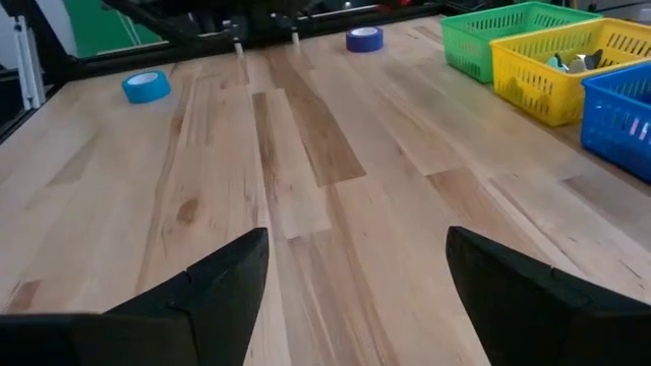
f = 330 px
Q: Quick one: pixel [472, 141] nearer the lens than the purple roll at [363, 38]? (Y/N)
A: Y
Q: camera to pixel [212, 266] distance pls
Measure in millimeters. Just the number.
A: 75
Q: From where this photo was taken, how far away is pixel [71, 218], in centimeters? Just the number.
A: 28.1
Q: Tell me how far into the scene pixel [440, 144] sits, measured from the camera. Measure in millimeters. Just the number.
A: 310
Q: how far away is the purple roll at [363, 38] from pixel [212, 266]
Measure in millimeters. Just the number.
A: 526
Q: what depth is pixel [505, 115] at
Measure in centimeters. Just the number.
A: 34.1
